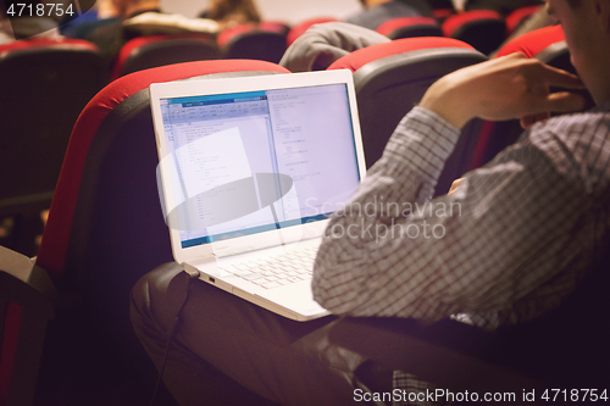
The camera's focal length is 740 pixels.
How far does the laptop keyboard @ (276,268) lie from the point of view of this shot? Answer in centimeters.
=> ~98.0 centimeters
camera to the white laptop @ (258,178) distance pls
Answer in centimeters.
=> ~104.6 centimeters
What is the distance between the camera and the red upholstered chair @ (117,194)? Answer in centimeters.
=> ~100.3 centimeters
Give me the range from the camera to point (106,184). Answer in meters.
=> ~0.985 meters
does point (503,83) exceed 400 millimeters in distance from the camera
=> yes
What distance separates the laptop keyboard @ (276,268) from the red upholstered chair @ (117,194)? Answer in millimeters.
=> ~240 millimeters
